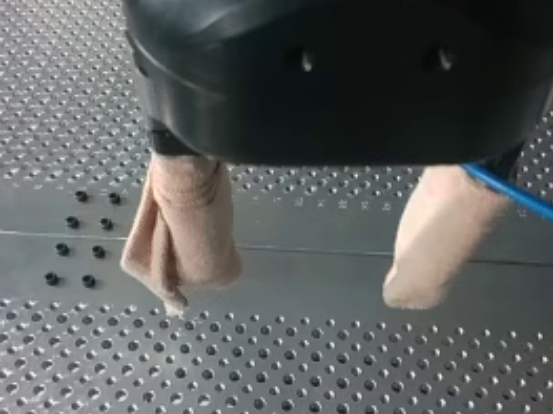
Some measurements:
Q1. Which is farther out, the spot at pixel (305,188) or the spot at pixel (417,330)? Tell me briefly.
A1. Farther: the spot at pixel (305,188)

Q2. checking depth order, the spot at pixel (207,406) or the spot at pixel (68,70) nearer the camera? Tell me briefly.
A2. The spot at pixel (207,406) is nearer.

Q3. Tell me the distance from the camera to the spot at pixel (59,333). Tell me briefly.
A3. About 49.2 cm from the camera.

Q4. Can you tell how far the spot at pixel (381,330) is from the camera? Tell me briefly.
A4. Its depth is about 49.3 cm.

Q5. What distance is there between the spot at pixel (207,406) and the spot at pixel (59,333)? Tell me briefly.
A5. I get 13.1 cm.

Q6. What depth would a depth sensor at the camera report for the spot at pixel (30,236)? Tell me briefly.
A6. 55.3 cm, roughly.

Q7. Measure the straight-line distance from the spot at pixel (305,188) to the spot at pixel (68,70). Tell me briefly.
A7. Close to 30.5 cm.

